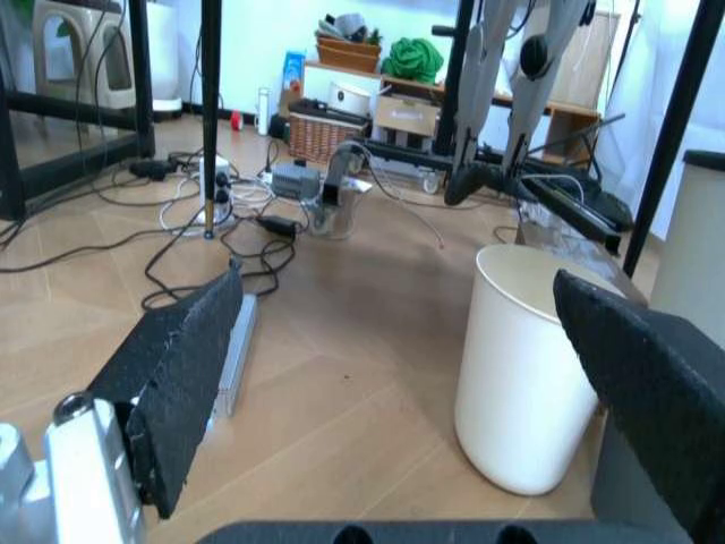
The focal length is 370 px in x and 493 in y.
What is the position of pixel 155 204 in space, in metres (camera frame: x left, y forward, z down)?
(0.710, 1.273, -0.174)

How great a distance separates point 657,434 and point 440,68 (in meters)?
2.472

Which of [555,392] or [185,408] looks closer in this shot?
[185,408]

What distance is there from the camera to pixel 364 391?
718 mm

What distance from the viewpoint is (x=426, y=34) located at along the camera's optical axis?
7.904 ft

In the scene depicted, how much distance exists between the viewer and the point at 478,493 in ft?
1.892

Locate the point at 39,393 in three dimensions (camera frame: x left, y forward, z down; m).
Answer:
(0.532, 0.602, 0.153)

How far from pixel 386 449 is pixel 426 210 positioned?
120.4cm

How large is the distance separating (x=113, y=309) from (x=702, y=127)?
2.145 meters

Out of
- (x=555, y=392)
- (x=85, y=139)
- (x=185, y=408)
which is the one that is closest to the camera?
(x=185, y=408)

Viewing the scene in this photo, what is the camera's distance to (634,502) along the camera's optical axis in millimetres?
484

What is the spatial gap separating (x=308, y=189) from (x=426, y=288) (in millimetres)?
656

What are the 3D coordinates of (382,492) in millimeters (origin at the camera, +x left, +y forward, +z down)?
(-35, 556, 252)

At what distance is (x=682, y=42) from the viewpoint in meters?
1.616

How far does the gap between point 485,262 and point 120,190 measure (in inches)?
52.01

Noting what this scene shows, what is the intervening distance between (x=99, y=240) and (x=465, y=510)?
1.067m

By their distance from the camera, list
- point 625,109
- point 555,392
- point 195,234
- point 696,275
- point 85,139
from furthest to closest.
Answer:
point 625,109, point 85,139, point 195,234, point 555,392, point 696,275

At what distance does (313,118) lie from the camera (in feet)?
6.630

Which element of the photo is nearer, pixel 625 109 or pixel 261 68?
pixel 625 109

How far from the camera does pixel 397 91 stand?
223.2 cm

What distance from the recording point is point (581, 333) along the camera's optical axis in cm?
10.4

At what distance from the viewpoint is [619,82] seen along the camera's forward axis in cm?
203.2

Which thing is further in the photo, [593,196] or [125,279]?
[593,196]
